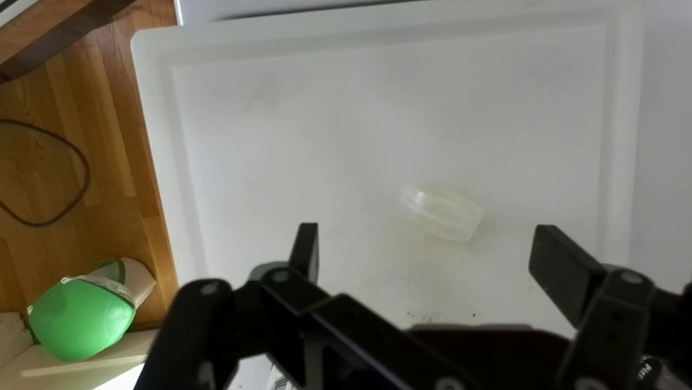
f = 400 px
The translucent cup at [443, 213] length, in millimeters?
approximately 52 millimeters

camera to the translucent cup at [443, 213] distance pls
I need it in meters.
approximately 0.24 meters

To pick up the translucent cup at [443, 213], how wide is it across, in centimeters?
approximately 3 centimeters

